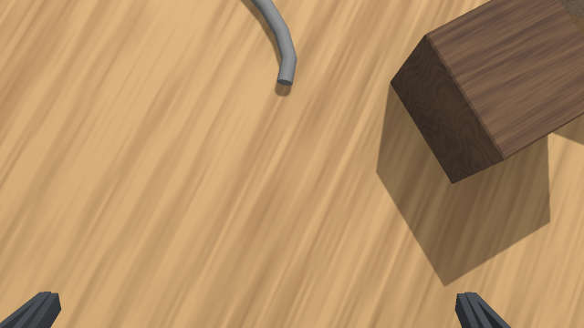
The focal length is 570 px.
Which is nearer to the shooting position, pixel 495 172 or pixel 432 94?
pixel 432 94

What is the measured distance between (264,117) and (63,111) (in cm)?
8.2

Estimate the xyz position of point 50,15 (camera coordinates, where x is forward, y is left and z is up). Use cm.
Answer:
(24.3, 10.2, 6.3)

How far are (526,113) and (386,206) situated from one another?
0.224ft

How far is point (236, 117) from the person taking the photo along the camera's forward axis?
0.789 feet

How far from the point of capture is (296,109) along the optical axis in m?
0.243

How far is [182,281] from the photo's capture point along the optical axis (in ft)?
0.740

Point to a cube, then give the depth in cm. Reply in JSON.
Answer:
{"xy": [494, 82], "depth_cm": 19.7}

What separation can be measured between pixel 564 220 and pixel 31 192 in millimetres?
220

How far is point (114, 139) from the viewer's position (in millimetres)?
235

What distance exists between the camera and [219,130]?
0.783 feet

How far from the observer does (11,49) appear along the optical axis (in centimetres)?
23.9

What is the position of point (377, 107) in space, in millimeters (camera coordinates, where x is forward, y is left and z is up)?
(246, -37, 24)

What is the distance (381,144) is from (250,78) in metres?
0.063

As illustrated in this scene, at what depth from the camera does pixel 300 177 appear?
0.238 metres

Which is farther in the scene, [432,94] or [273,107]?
[273,107]

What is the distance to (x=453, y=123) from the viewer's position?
8.37 inches
